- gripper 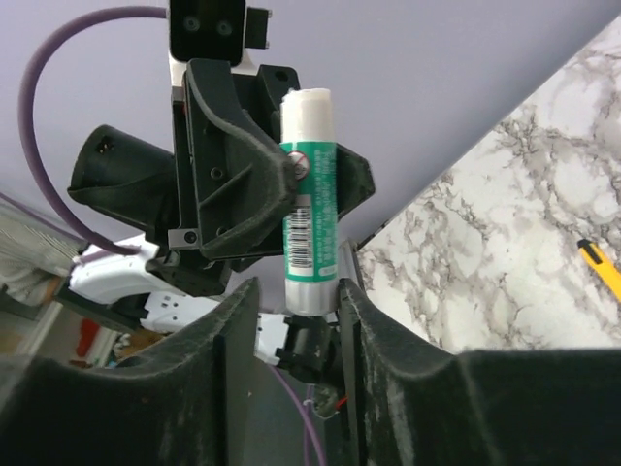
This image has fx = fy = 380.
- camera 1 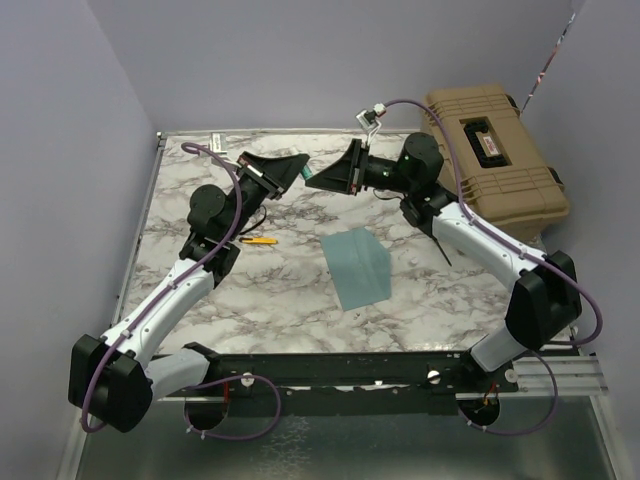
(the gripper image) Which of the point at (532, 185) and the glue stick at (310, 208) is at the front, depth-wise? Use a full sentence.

Of the point at (532, 185) and the glue stick at (310, 208), the shallower in depth is the glue stick at (310, 208).

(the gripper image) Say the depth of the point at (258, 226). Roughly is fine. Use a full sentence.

The point at (258, 226) sits 144 millimetres from the camera.

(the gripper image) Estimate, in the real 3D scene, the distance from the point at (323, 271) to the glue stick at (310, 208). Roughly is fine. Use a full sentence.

A string stretched from the point at (323, 271) to the glue stick at (310, 208) would measure 22 millimetres.

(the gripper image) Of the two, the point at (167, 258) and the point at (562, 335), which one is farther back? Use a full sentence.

Depth comparison of the point at (167, 258) and the point at (562, 335): the farther is the point at (562, 335).

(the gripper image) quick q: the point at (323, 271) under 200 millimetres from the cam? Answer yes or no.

Yes.

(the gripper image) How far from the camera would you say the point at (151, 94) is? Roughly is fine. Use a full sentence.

The z-distance from the camera to the point at (151, 94) is 600 millimetres.

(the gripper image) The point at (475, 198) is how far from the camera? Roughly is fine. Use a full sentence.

The point at (475, 198) sits 585 millimetres from the camera.

